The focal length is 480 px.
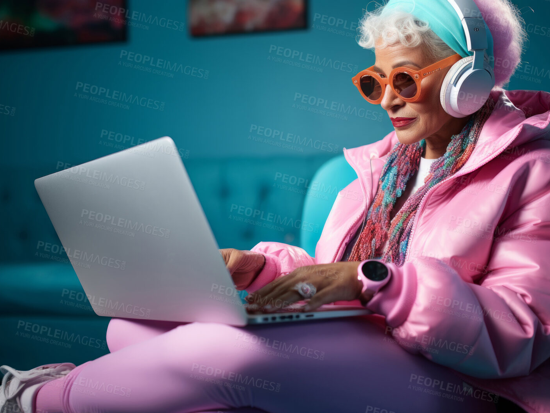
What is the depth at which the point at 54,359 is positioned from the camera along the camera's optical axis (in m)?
1.93

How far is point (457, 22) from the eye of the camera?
100cm

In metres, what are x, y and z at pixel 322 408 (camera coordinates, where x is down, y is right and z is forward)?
(0.30, 0.07, 0.72)

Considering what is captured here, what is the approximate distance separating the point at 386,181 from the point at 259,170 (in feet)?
3.39

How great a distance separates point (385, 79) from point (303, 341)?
634mm

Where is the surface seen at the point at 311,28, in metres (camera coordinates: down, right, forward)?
(-0.90, 0.18, 2.45)

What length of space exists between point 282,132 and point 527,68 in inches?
46.3

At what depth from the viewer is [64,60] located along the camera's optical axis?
112 inches

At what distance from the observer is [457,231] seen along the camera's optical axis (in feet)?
2.93

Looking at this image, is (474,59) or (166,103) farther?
(166,103)

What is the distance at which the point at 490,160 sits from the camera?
0.91 m

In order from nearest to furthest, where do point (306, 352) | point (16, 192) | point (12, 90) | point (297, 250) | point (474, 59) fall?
point (306, 352)
point (474, 59)
point (297, 250)
point (16, 192)
point (12, 90)

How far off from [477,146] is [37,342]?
177cm

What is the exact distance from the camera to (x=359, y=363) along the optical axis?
730mm

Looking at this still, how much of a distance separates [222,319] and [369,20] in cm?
84

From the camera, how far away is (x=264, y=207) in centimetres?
214

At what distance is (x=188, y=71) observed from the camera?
105 inches

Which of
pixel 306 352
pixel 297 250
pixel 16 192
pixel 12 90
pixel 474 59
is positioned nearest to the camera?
pixel 306 352

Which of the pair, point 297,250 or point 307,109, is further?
point 307,109

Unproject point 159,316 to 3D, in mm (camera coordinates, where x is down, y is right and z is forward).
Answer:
(189, -199, 848)

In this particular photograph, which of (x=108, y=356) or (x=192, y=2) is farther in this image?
(x=192, y=2)

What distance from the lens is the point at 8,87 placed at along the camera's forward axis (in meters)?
2.95

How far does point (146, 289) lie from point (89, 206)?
0.16 meters
